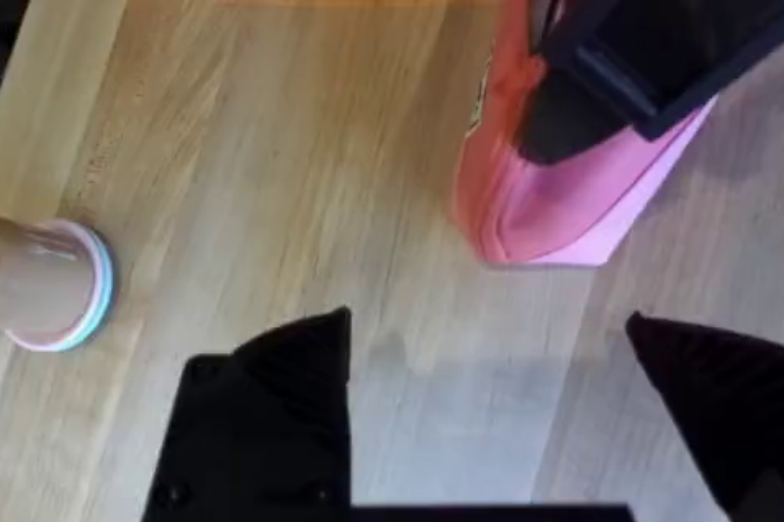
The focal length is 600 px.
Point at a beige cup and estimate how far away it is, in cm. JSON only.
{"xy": [33, 295], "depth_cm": 31.3}
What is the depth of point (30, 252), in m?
0.311
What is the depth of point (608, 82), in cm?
15.8
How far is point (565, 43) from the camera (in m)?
0.156
